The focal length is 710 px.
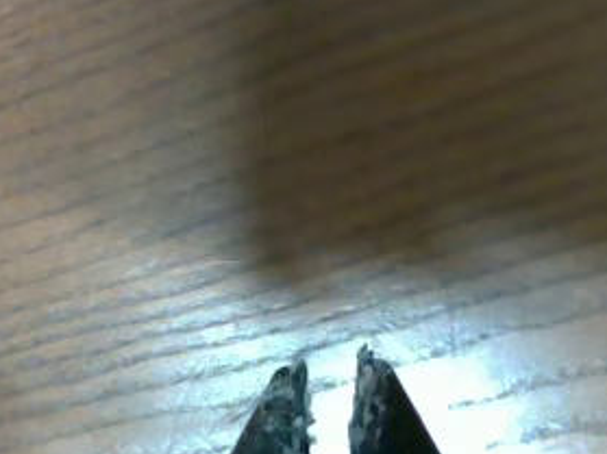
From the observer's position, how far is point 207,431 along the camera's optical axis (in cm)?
14.3

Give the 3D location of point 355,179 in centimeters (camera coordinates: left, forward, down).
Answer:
(-1.0, 13.0, -0.9)

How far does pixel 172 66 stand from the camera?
13.0 cm

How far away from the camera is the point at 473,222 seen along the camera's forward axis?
0.422ft

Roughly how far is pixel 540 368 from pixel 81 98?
0.100 metres

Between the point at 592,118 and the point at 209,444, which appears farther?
the point at 209,444

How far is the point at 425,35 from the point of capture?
4.87 inches

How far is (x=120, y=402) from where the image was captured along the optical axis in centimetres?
14.4

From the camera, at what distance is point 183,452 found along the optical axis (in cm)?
14.4

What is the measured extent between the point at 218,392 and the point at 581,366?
69 millimetres

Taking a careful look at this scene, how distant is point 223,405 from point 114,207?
4.4 cm

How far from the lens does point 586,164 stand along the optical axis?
4.89 inches

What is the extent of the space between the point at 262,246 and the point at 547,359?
0.057 metres

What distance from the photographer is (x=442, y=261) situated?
0.429ft

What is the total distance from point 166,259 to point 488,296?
6.1 cm

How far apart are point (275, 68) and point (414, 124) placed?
0.027 metres

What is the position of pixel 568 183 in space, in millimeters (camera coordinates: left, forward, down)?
(-48, 125, -8)

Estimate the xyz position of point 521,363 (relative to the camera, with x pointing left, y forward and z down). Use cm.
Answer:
(-4.1, 13.2, 2.5)

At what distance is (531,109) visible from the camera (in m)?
0.124
